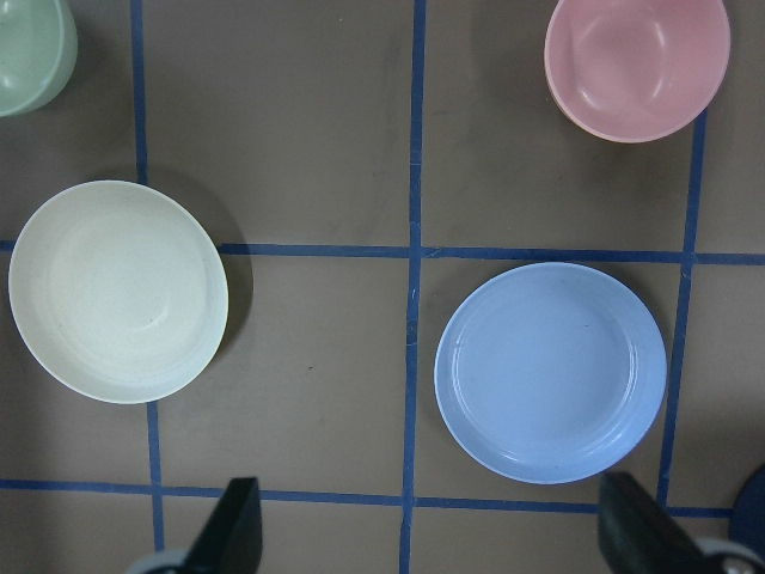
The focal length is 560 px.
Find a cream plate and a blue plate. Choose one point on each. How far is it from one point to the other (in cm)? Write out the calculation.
Cream plate: pixel (117, 289), depth ≈ 50.8 cm
Blue plate: pixel (550, 372), depth ≈ 50.5 cm
Difference in the image plane ≈ 40.1 cm
Depth difference = 50.8 - 50.5 = 0.3 cm
Distance = √(difference in the image plane² + depth difference²) = √(40.1² + 0.3²) = 40.1 cm
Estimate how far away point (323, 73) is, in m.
0.477
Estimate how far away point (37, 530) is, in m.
0.560
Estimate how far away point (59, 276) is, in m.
0.505
